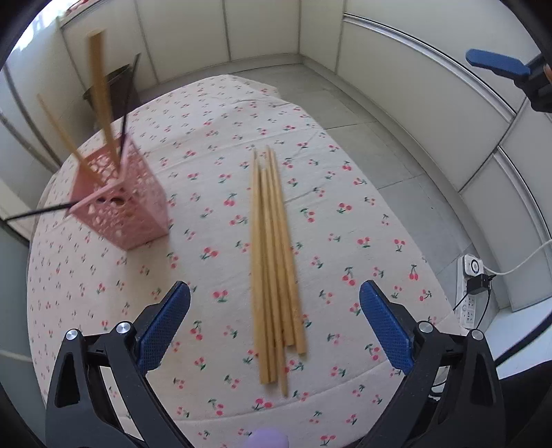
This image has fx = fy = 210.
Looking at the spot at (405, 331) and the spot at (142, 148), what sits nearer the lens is the spot at (405, 331).
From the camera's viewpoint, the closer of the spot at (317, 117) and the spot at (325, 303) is the spot at (325, 303).
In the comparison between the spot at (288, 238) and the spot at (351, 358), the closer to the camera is the spot at (351, 358).
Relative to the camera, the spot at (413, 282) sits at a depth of 18cm.
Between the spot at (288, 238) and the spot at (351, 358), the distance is 13cm.
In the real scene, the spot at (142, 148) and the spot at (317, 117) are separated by 65cm, point to point.
